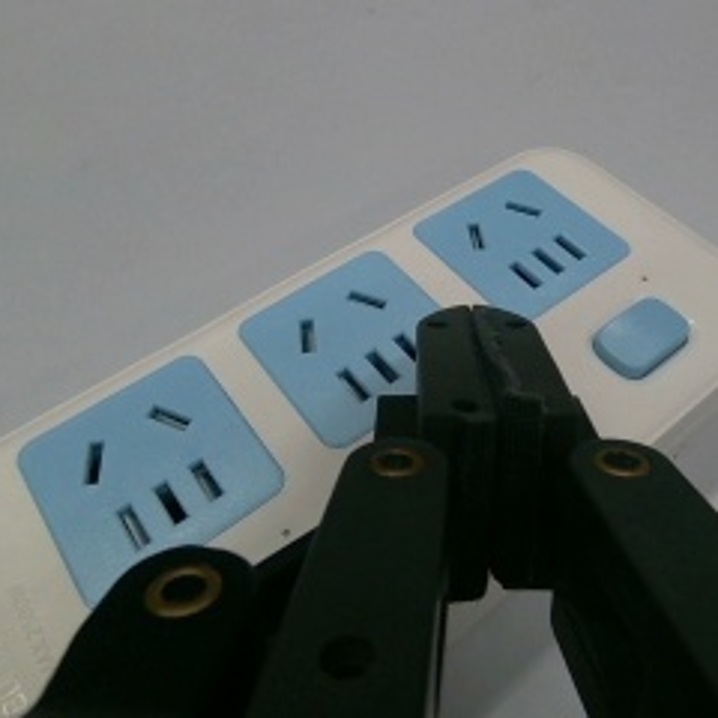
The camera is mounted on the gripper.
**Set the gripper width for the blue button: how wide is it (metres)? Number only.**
0.012

